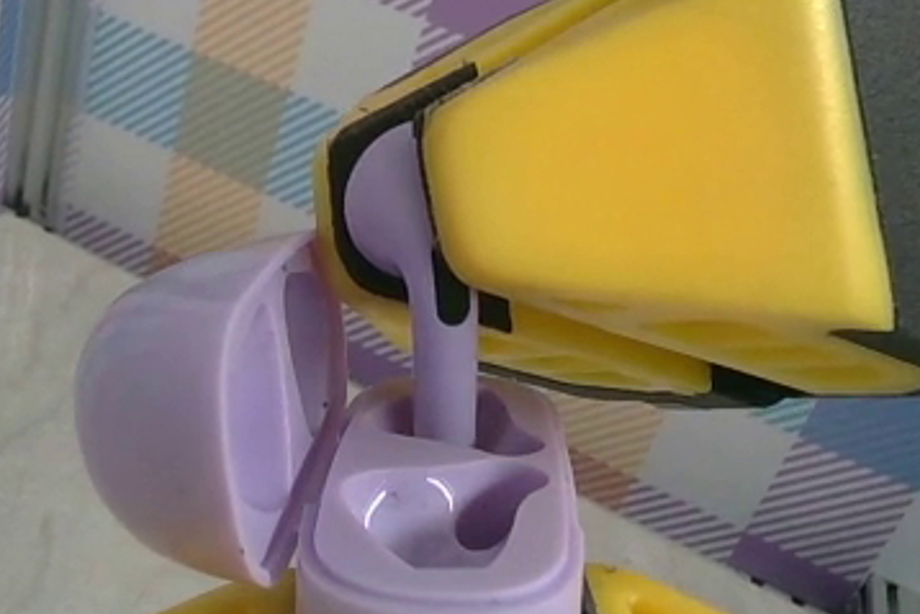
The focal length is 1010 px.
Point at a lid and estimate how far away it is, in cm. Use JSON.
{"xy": [214, 373], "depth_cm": 6.8}
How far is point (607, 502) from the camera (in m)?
0.778
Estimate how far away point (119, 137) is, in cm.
83.8
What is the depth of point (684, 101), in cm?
8.4
